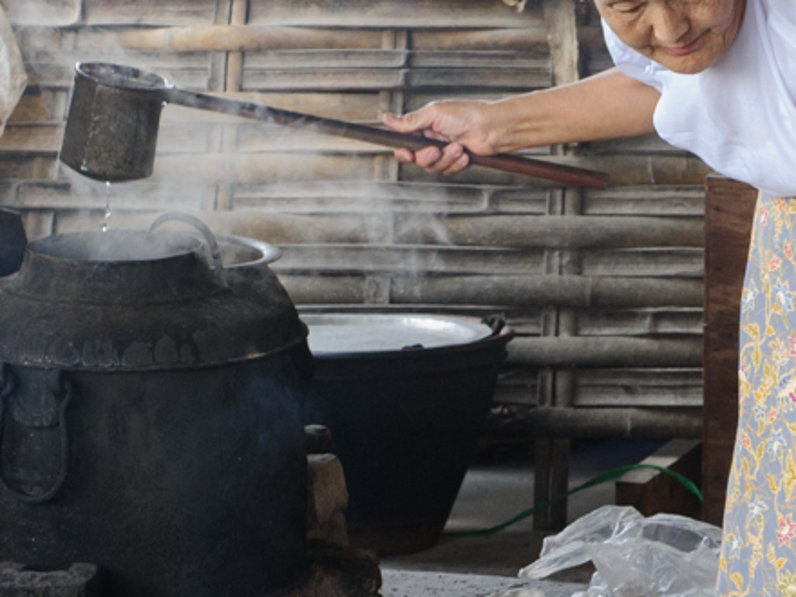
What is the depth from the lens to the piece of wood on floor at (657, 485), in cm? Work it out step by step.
Edges: (617, 478), (701, 478)
Physical size parallel to the image plane: about 25.5 cm
Apparent size = 701 - 617 = 84 px
Focal length: about 2030 px
Depth = focal length * physical size / apparent size = 2030 * 25.5 / 84 = 616.2 cm
